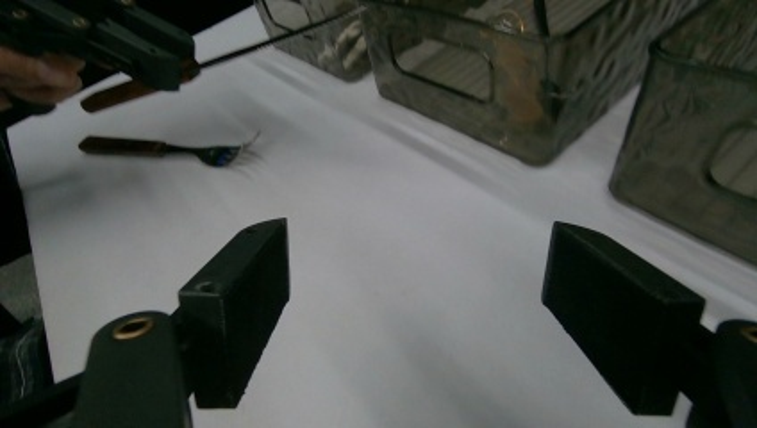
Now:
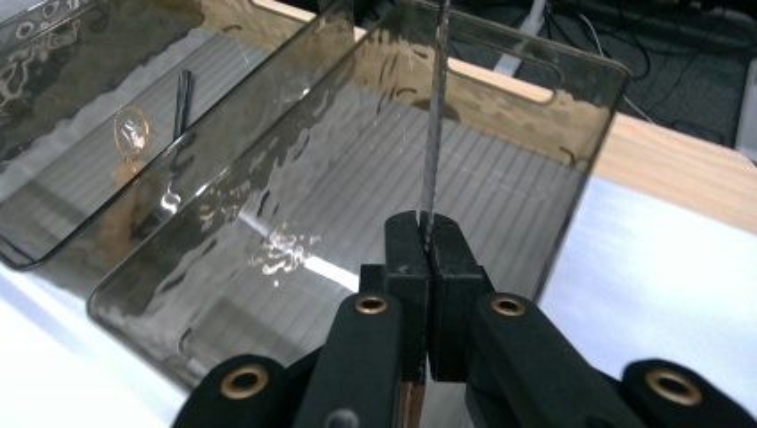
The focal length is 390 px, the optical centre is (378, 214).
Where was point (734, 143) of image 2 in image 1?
out of view
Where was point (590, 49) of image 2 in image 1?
out of view
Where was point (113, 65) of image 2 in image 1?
out of view
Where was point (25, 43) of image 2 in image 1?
out of view
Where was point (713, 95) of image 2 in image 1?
out of view
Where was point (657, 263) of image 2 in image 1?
out of view
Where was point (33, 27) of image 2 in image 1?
out of view
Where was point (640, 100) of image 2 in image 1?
out of view
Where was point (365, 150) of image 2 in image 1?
out of view
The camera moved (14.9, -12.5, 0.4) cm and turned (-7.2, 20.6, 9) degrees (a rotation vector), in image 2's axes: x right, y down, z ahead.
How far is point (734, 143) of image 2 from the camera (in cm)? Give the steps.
Same point in image 1: out of view, so can't triangulate
Estimated depth ≈ 113.4 cm
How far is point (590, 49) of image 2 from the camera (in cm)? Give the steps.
Same point in image 1: out of view, so can't triangulate
Estimated depth ≈ 137.6 cm
